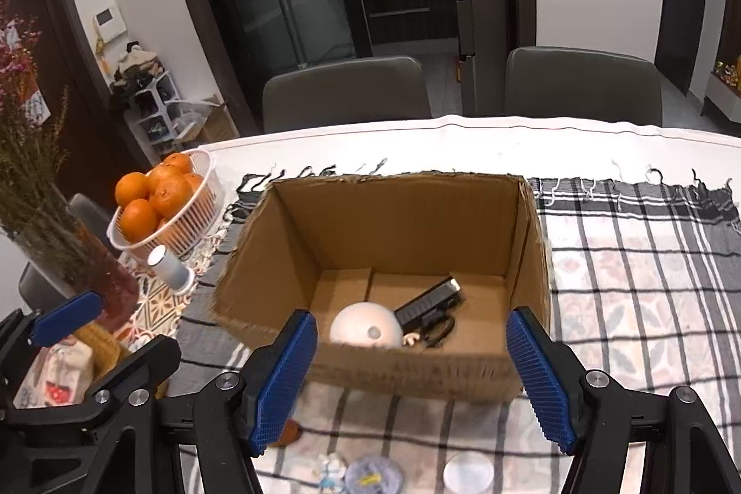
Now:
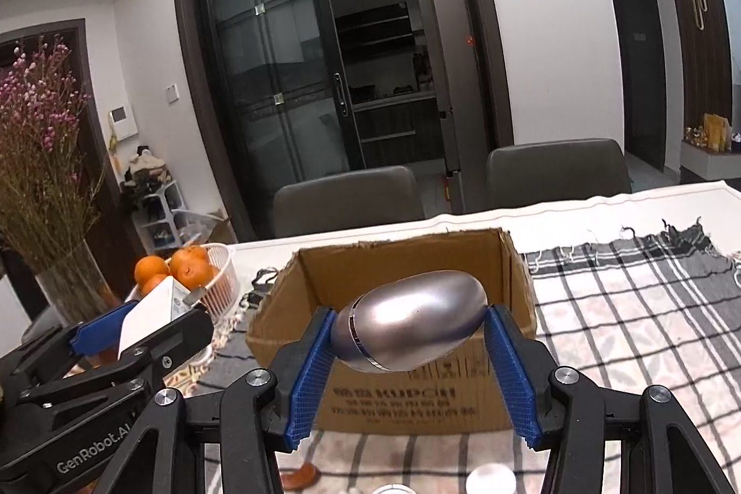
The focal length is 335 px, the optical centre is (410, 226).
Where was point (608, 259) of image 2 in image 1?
[631, 205]
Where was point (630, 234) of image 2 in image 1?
[657, 178]
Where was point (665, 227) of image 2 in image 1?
[694, 181]
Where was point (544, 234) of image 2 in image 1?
[564, 156]
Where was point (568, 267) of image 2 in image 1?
[586, 205]
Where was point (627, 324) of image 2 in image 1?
[639, 295]
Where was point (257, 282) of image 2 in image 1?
[242, 190]
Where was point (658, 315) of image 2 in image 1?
[673, 291]
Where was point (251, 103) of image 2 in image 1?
out of view
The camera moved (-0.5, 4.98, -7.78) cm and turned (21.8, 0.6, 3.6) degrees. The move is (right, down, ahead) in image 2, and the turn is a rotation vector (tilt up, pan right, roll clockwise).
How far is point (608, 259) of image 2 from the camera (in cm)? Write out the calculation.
Same point in image 1: (631, 205)
Lens distortion: too large to triangulate
Depth by eye ≈ 47.5 cm
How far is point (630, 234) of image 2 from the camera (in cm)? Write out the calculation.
Same point in image 1: (657, 178)
Lens distortion: too large to triangulate
Depth by eye ≈ 52.0 cm
